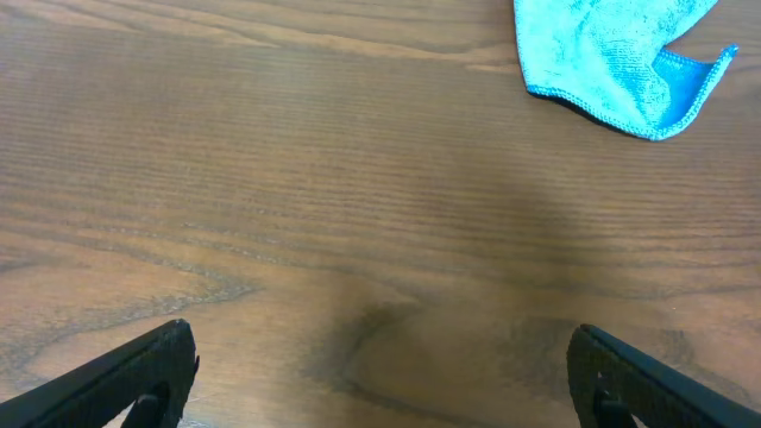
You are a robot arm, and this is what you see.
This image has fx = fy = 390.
fingers -> the blue cloth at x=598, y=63: lateral, vertical, depth? I need it in millimeters. No need to be exact. -> Right: 159 mm, up: 54 mm, forward: 225 mm.
